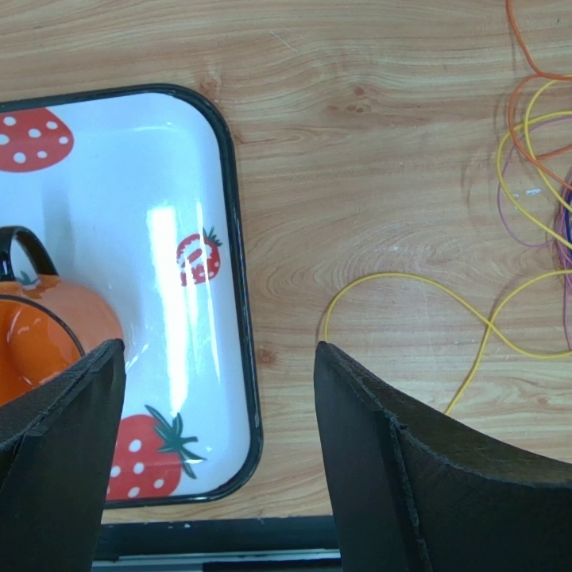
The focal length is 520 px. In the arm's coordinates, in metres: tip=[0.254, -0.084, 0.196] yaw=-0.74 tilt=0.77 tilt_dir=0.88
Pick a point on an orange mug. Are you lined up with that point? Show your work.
Orange mug: pixel (11, 336)
Spot straight below the gripper: (234, 292)
Error right in the image ~ -0.145 m
Error up in the image ~ -0.031 m
Image right, in the arm's axes = (cos(yaw), sin(yaw)) = (cos(-0.74), sin(-0.74)) = (0.738, -0.674)
Image up, in the arm's axes = (-sin(yaw), cos(yaw)) = (0.674, 0.738)
Move = error right * image right + error up * image up = -0.145 * (0.738, -0.674) + (-0.031) * (0.674, 0.738) = (-0.128, 0.075) m
Target = tip + move = (0.254, -0.084) + (-0.128, 0.075) = (0.126, -0.009) m
Length of the move = sqrt((-0.128)**2 + 0.075**2) = 0.148 m
Lined up (within 0.02 m)? 0.148 >= 0.02, so no
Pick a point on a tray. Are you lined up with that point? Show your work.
Tray: pixel (124, 197)
Spot straight below the gripper: (234, 292)
Error right in the image ~ -0.072 m
Error up in the image ~ 0.059 m
Image right, in the arm's axes = (cos(yaw), sin(yaw)) = (cos(-0.74), sin(-0.74)) = (0.738, -0.674)
Image up, in the arm's axes = (-sin(yaw), cos(yaw)) = (0.674, 0.738)
Move = error right * image right + error up * image up = -0.072 * (0.738, -0.674) + 0.059 * (0.674, 0.738) = (-0.013, 0.092) m
Target = tip + move = (0.254, -0.084) + (-0.013, 0.092) = (0.241, 0.008) m
Length of the move = sqrt((-0.013)**2 + 0.092**2) = 0.093 m
Lined up (within 0.02 m)? 0.093 >= 0.02, so no
